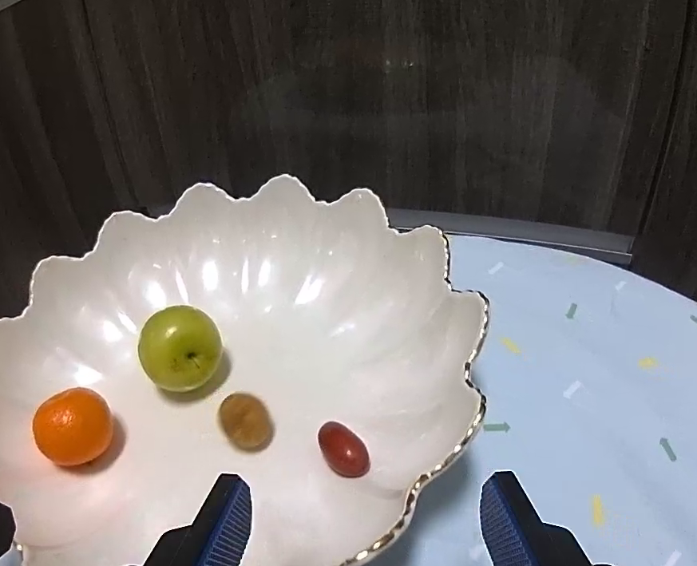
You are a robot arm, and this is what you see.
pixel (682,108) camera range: 367 millimetres.
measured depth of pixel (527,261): 355 millimetres.
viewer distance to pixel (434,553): 195 millimetres.
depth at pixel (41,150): 551 millimetres.
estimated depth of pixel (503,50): 391 millimetres.
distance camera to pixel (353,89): 447 millimetres.
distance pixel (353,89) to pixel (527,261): 231 millimetres.
